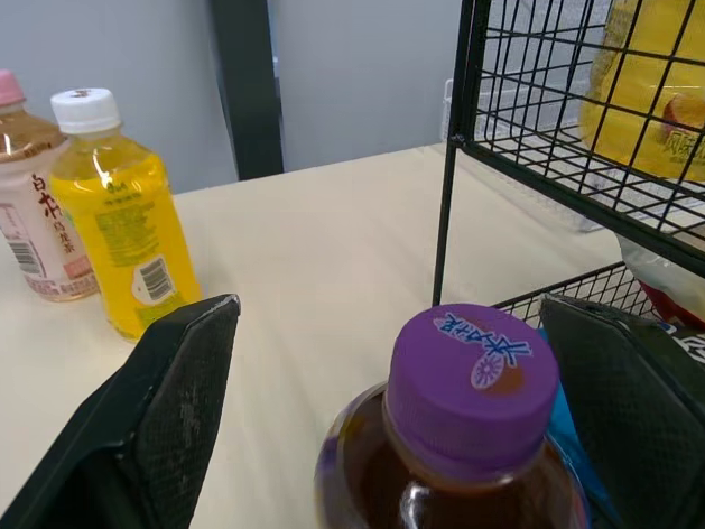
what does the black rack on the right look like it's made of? metal wire mesh
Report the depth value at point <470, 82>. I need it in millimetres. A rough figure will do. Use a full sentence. Relative to the camera, point <470, 82> sits at a depth of 158 millimetres.
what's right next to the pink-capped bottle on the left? a white-capped bottle of yellow drink
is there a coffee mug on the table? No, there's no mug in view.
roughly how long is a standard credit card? about 8.6 cm
